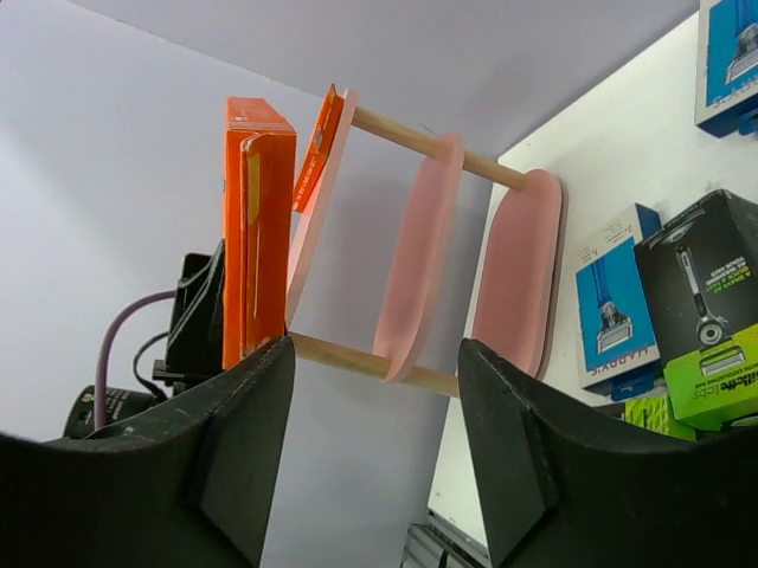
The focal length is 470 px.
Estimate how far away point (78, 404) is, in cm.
32.7
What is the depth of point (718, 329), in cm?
36.1
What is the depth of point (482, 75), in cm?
77.3
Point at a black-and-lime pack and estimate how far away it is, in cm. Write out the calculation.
Position in the image: (695, 265)
Edge pixels: (696, 202), (696, 426)
Size in pixels = 426 - 202 = 224 px
Actual size ~ 19.5 cm
Distance = focal length * actual size / size in pixels = 470 * 19.5 / 224 = 40.9 cm
